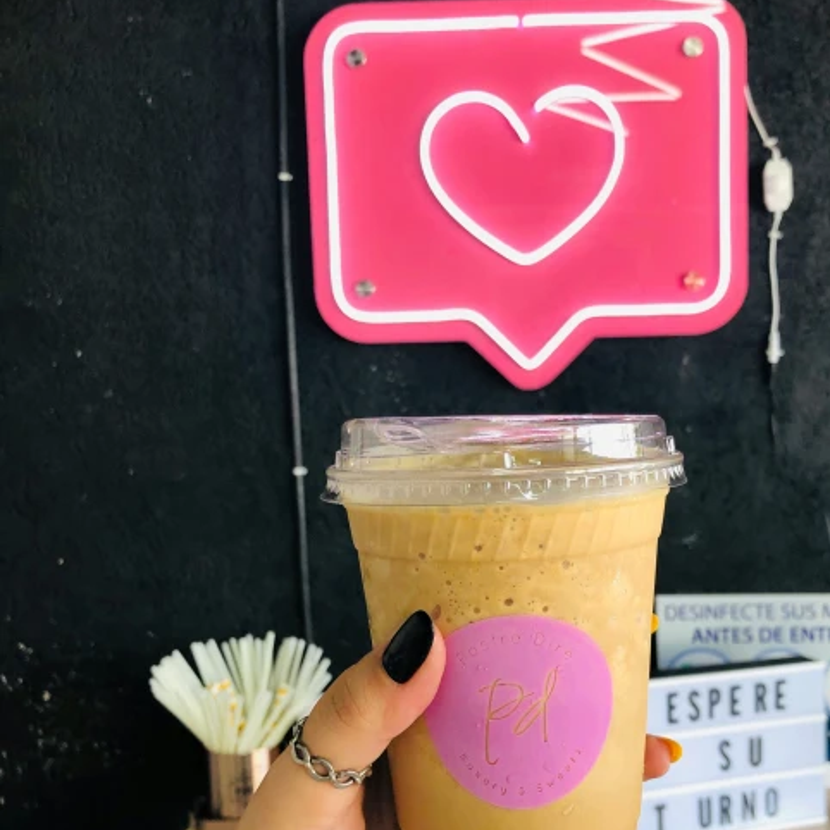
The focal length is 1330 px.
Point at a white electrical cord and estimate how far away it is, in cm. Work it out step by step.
Position in the image: (777, 205)
Opposite edges: (746, 85), (777, 360)
Size in the image = sqrt((777 - 746)^2 + (360 - 85)^2) = 277 px
True size ≈ 23.4 cm
Distance from the camera = focal length * true size / size in the image = 1330 * 23.4 / 277 = 112.4 cm
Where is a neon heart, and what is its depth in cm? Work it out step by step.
Position in the image: (524, 138)
Opposite edges: (424, 178), (625, 148)
Size in the image = sqrt((625 - 424)^2 + (178 - 148)^2) = 203 px
True size ≈ 17.2 cm
Distance from the camera = focal length * true size / size in the image = 1330 * 17.2 / 203 = 112.7 cm
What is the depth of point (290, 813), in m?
0.768
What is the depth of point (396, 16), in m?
1.120
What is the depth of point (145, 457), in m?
1.184
